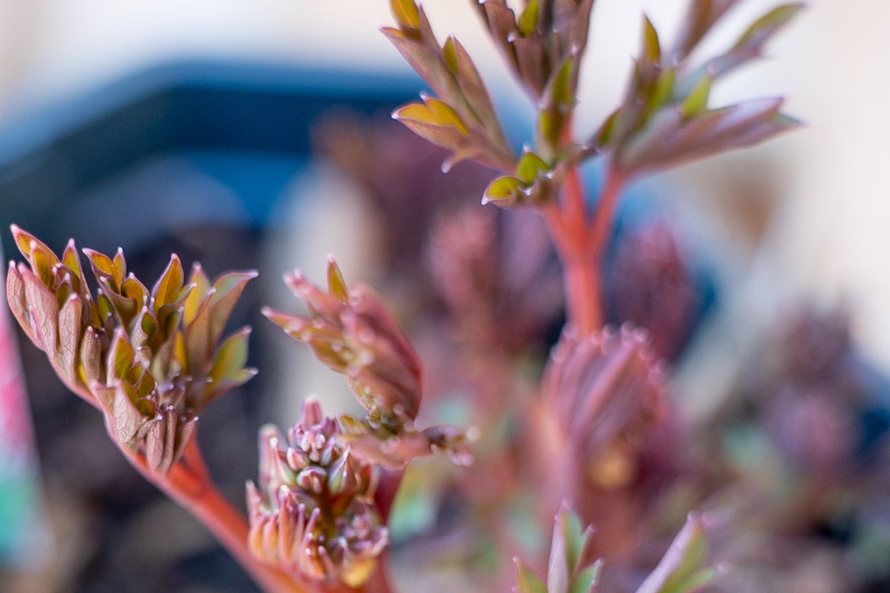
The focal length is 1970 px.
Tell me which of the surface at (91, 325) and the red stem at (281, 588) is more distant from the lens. The red stem at (281, 588).
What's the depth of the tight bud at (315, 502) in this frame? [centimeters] 18.4 cm.
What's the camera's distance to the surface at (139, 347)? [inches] 7.0 in.
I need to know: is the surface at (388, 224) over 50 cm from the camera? No.
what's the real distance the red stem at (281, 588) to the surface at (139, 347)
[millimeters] 37 mm.
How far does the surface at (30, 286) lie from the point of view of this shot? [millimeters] 175 mm.
